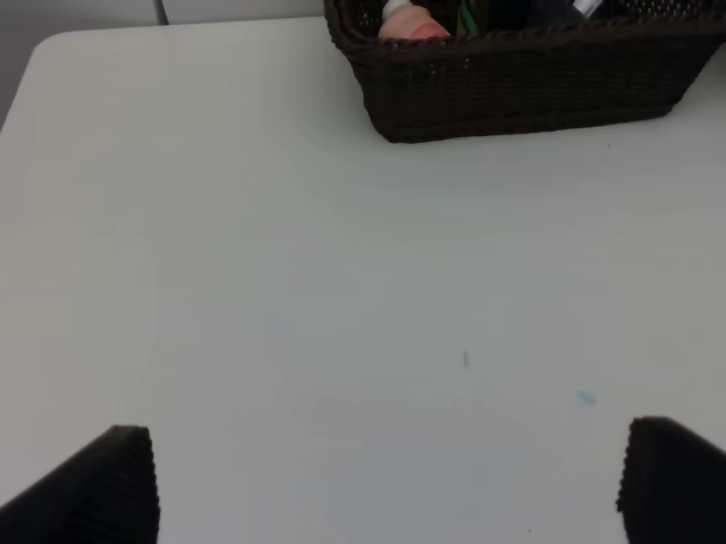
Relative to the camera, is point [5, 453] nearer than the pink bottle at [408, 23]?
Yes
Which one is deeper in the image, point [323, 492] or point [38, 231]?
The more distant is point [38, 231].
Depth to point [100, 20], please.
Estimated at 625 millimeters.
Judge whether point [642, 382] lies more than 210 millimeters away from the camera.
Yes
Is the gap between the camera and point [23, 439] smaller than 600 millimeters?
Yes
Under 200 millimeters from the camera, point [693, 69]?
No
